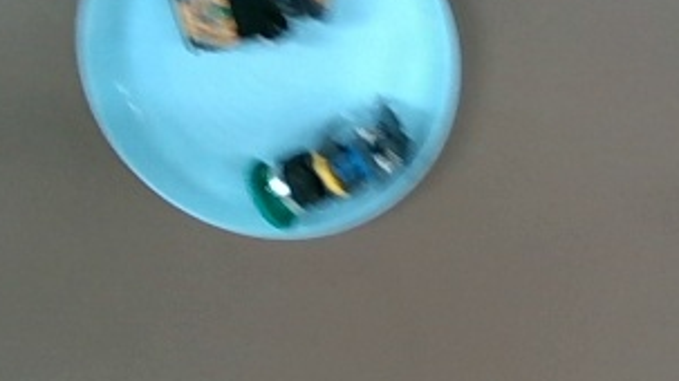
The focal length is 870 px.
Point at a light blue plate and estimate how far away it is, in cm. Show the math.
Pixel: (184, 115)
Edges: (77, 52), (458, 52)
Size in the image = 458 - 77 = 381 px
True size ~ 18.9 cm
Depth = focal length * true size / size in the image = 870 * 18.9 / 381 = 43.2 cm
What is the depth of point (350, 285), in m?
0.480
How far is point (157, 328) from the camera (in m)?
0.493
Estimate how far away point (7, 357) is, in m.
0.502
